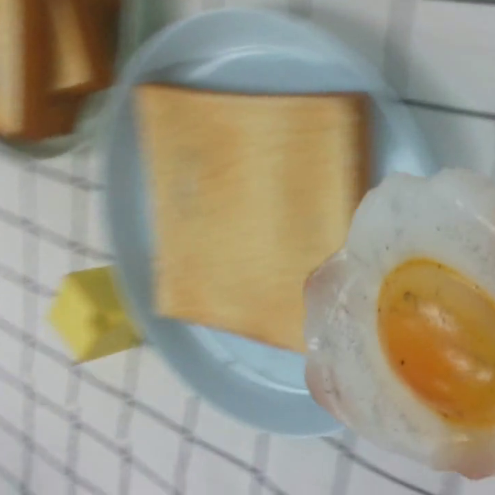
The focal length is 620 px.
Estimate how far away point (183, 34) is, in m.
0.310
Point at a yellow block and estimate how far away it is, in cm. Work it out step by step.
Location: (89, 318)
Edge pixels: (71, 272), (105, 355)
Apparent span = √((105 − 71)² + (355 − 272)²) = 90 px
Actual span ≈ 5.2 cm
Distance = focal length × actual span ÷ apparent span = 620 × 5.2 ÷ 90 = 35.8 cm
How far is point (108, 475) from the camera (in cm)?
42.7
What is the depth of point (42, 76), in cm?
33.8
